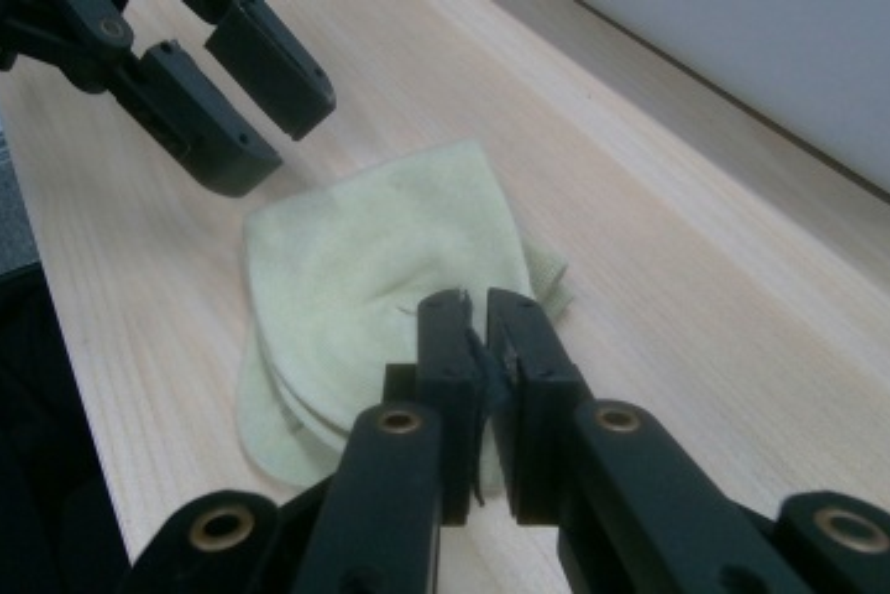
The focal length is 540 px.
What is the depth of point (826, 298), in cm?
16.4
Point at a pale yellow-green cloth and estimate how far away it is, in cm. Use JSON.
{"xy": [396, 236], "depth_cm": 14.5}
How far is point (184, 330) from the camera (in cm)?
16.3
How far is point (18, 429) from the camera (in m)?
0.240
